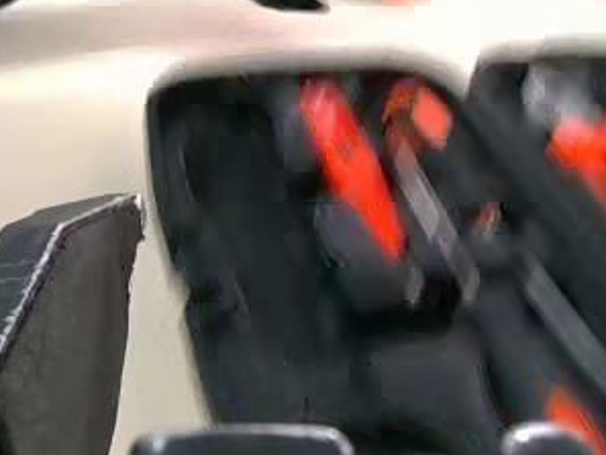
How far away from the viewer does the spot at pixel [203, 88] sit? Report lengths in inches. 14
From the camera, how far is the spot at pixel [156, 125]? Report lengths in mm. 314
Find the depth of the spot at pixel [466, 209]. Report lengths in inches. 12
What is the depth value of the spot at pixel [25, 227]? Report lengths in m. 0.08
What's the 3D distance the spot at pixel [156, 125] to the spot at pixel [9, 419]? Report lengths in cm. 26
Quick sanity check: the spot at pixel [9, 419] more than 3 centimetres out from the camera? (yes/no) yes
